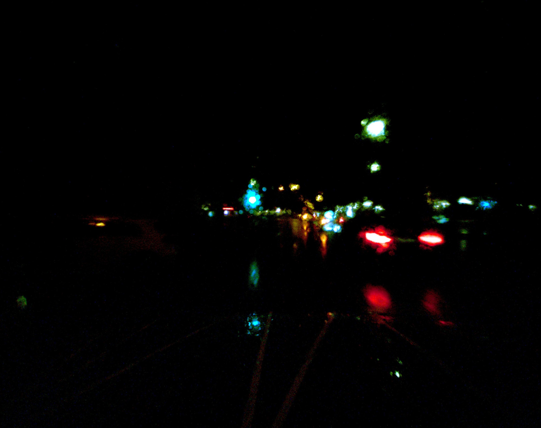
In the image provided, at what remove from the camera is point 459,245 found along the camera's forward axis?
903 centimetres

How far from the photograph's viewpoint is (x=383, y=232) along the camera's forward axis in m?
4.69

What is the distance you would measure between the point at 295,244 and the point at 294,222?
762 inches

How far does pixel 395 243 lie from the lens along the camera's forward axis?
15.0ft

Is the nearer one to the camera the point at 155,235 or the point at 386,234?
the point at 155,235

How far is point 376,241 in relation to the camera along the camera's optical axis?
478 cm

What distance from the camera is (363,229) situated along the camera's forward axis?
593 cm

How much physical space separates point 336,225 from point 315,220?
1113 cm

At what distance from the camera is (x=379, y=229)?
4.80m

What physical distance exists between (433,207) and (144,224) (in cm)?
6600

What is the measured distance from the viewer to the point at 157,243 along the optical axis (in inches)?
165

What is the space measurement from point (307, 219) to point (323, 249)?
1820 cm

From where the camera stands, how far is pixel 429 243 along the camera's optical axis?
4434 mm

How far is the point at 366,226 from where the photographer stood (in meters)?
6.00

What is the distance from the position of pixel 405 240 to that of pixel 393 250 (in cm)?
34

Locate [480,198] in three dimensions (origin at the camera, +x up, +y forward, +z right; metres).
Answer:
(6.71, 70.99, 77.92)

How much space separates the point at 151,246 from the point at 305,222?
76.9 feet

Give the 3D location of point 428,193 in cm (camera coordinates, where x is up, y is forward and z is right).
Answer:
(936, 7927, 6546)

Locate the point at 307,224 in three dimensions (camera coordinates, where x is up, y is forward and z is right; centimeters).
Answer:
(-121, 2635, 506)

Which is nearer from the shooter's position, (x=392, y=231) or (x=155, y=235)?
(x=155, y=235)
